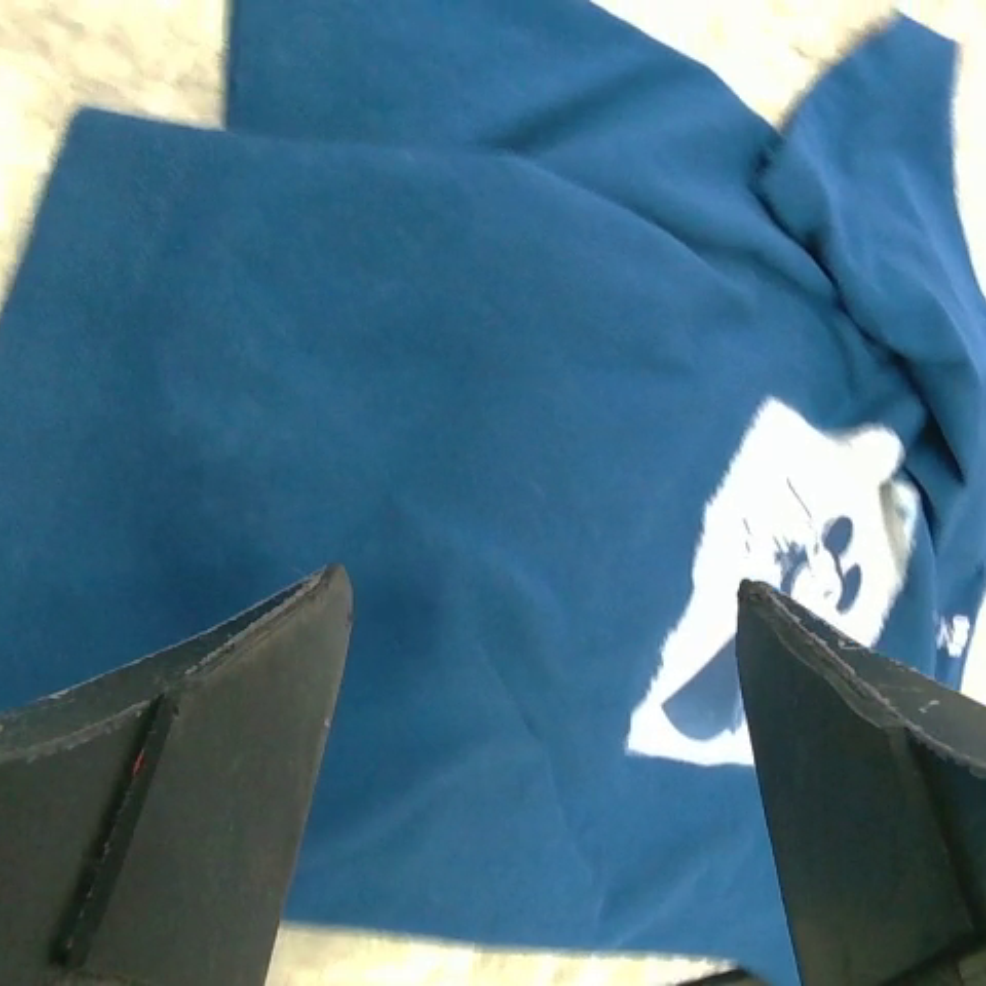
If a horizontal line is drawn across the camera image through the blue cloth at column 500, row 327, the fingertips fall below it.
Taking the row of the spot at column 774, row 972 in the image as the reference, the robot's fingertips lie above it.
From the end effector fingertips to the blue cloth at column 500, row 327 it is 12.8 cm.
